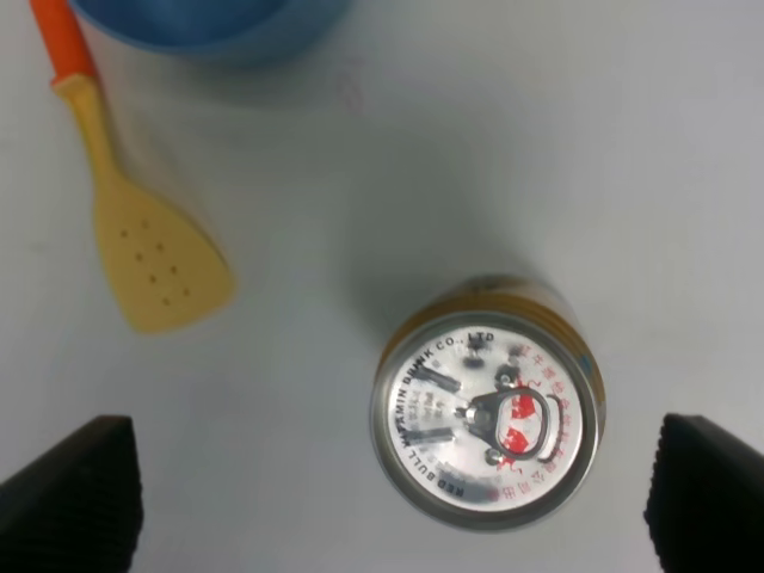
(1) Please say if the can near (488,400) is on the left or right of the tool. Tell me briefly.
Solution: Hmm, right.
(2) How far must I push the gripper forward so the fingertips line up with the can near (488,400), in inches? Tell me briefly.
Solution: 2.5 inches or so.
